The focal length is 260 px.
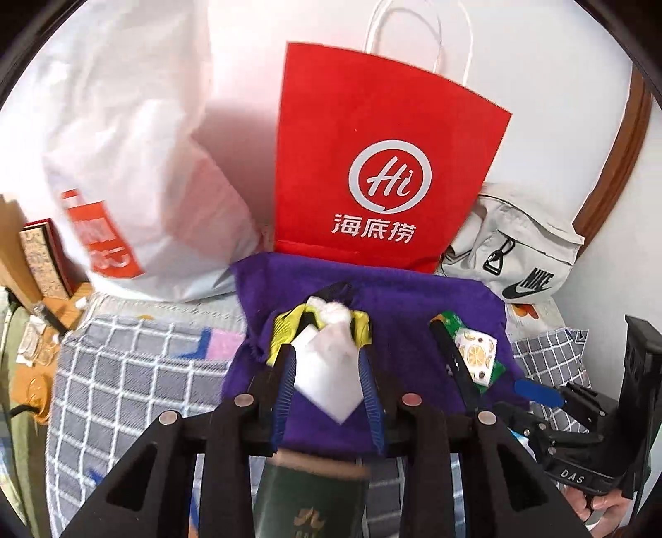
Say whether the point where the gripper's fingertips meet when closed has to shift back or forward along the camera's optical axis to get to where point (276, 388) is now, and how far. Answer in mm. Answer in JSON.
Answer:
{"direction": "back", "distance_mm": 44}

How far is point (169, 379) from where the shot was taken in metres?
0.217

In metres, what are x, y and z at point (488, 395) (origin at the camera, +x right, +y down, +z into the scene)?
(0.205, 0.137, 0.255)

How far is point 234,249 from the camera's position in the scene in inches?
10.41

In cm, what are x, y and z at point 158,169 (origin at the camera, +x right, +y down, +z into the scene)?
(-11.4, -8.1, 13.1)

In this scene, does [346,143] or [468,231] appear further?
[468,231]

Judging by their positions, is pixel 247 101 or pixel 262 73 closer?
pixel 262 73

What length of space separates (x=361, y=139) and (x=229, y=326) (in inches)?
9.34

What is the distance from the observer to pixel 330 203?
255 millimetres

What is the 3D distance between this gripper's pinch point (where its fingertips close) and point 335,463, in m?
0.096

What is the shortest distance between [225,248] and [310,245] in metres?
0.102

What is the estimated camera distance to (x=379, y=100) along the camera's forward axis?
0.553ft

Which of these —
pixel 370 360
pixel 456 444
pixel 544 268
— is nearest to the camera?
pixel 456 444

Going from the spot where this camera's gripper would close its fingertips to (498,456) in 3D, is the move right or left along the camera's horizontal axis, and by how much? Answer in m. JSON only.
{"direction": "right", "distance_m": 0.049}

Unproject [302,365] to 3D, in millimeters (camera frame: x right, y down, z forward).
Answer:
(-21, 66, 208)

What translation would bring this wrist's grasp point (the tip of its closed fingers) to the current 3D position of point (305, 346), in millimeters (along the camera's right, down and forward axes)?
(-18, 16, 86)

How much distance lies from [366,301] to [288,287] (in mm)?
100

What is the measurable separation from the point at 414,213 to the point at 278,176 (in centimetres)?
15.1

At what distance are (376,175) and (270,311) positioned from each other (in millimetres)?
178

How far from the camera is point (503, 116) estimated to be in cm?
16.4

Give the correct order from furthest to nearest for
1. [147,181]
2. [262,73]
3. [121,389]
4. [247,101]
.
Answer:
[247,101]
[262,73]
[121,389]
[147,181]

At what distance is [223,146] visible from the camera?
0.927 feet

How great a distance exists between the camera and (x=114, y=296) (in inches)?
9.73

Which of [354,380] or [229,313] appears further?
[229,313]

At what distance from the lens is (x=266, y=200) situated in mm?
339

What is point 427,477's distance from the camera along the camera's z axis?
47 millimetres

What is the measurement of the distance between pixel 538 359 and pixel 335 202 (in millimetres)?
420
